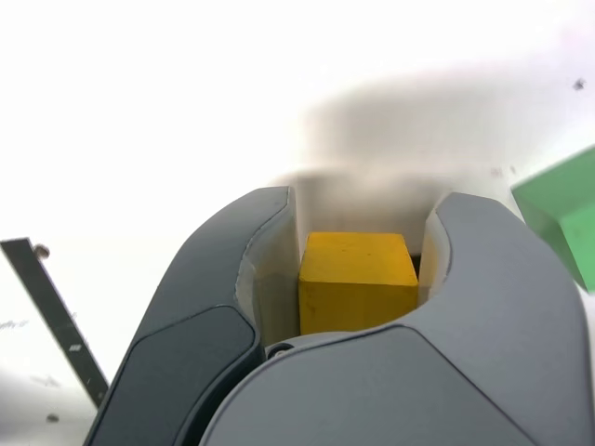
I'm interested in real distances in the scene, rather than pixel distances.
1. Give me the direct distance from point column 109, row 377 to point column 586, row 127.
About 310mm, straight-line.
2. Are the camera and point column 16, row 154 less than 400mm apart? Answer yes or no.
yes
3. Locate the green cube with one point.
column 563, row 213
